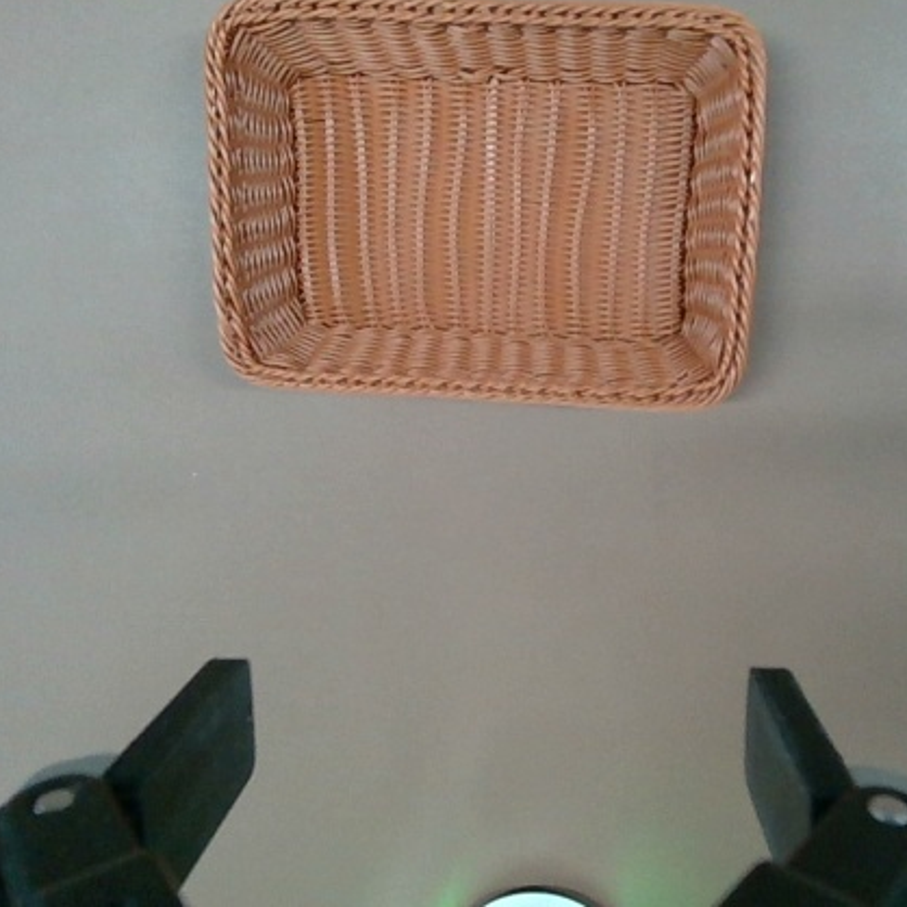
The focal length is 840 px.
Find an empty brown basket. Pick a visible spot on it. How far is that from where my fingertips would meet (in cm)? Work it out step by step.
Where the fingertips would meet: pixel (500, 713), depth ≈ 16.4 cm
Empty brown basket: pixel (489, 205), depth ≈ 58.3 cm
Ahead = object depth - fingertip depth = 58.3 - 16.4 = 41.9 cm
Right of the fingertips ≈ -3.4 cm
Down from the fingertips ≈ -19.4 cm
Distance = √(ahead² + right² + down²) = √(41.9² + (-3.4)² + (-19.4)²) = 46.3 cm
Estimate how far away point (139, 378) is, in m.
0.626
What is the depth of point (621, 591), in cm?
63.8
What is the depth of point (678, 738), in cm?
65.8
